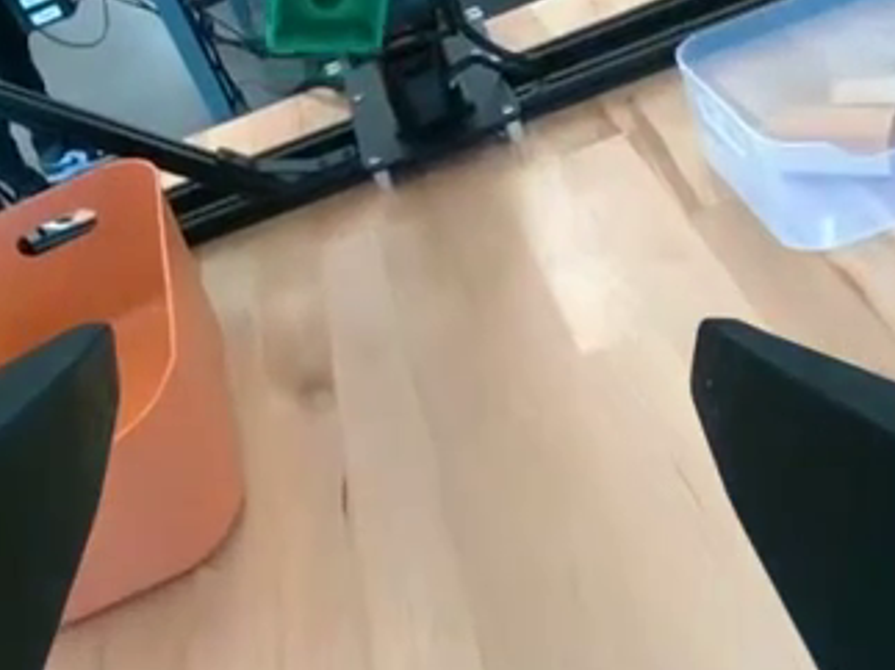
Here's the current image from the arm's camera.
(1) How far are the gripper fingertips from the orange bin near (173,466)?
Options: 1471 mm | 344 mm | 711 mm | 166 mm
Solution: 344 mm
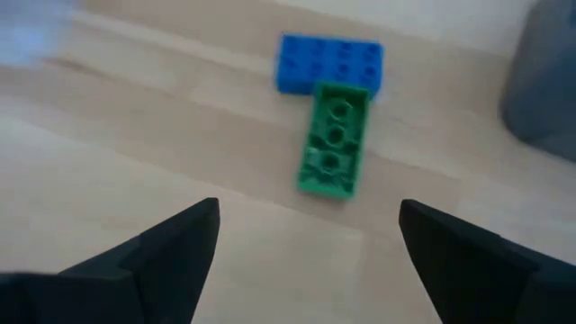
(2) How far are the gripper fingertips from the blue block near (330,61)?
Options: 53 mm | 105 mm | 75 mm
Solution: 105 mm
